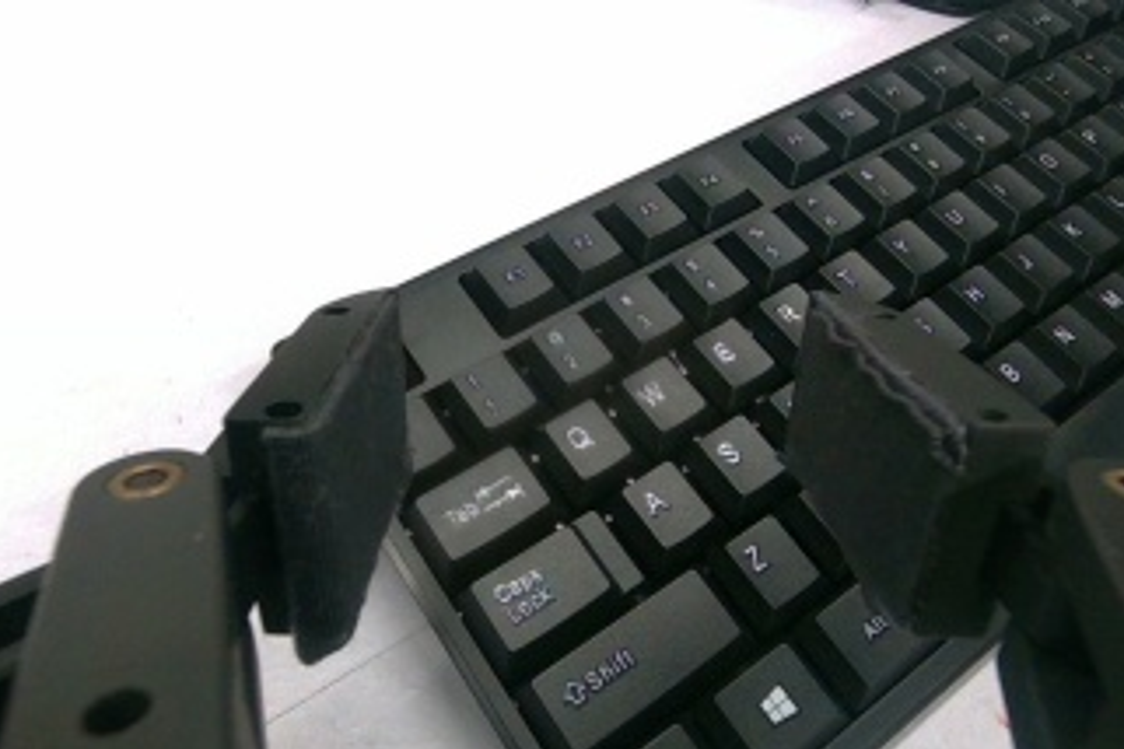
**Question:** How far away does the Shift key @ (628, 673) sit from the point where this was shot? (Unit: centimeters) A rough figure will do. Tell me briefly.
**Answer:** About 13 cm.

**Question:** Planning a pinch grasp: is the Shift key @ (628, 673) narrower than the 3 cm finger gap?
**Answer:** Yep.

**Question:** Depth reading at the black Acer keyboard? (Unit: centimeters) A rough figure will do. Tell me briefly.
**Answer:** Close to 19 cm.

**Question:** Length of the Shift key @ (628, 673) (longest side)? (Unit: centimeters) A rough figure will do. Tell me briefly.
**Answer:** Best guess, 4 cm.

